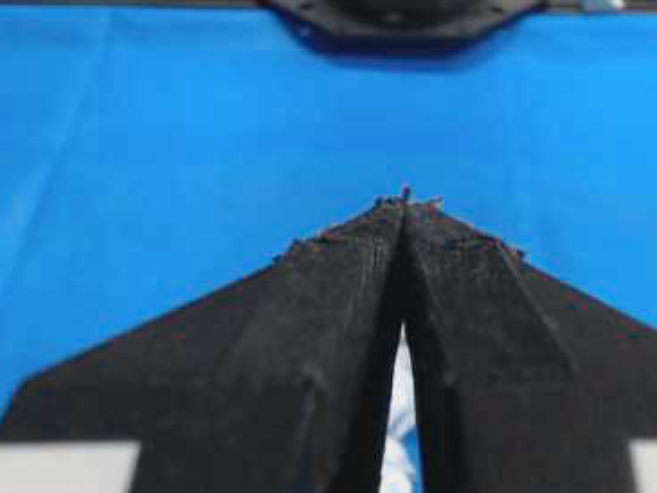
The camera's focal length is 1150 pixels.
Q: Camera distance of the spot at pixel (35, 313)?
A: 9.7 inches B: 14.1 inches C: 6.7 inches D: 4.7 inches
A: D
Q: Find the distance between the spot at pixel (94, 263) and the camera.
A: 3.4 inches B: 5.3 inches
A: B
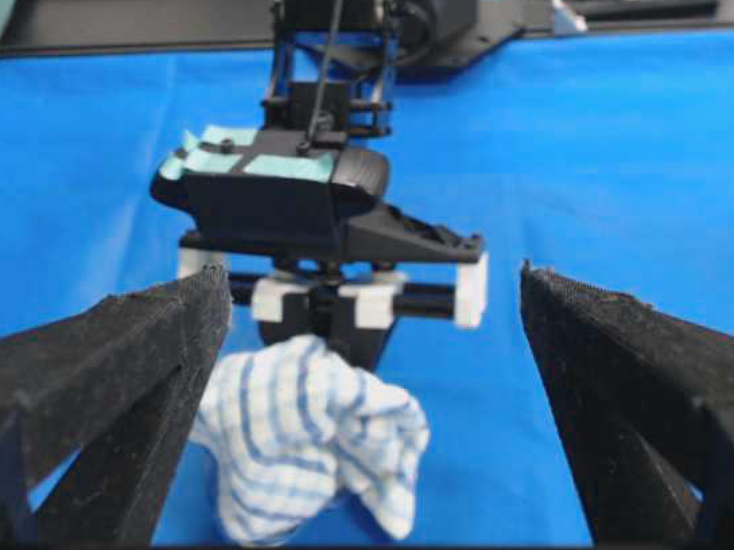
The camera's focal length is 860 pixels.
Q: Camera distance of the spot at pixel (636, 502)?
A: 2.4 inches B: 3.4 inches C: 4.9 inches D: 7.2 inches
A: C
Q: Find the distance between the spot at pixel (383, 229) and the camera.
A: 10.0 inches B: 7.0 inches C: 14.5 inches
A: C
